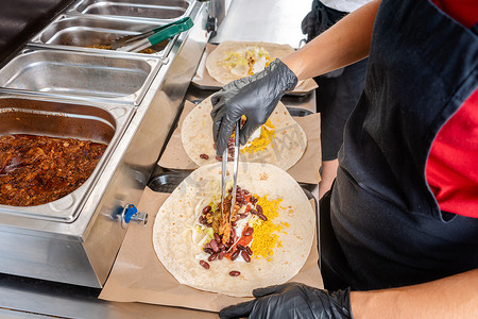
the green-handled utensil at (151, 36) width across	35 mm
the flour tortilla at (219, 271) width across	296 mm
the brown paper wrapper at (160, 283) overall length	349 mm
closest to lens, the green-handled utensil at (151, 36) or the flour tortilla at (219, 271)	The flour tortilla
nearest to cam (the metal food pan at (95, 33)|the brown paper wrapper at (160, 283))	The brown paper wrapper
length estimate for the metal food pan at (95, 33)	344 mm
